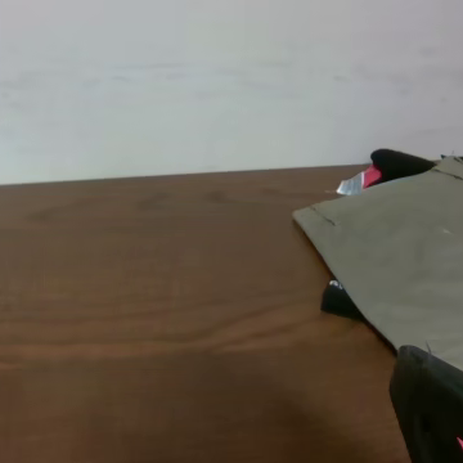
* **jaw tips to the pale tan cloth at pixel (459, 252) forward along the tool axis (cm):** 26
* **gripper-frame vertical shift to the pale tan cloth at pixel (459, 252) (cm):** 10 down
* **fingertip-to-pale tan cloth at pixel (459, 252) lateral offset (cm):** 25 right
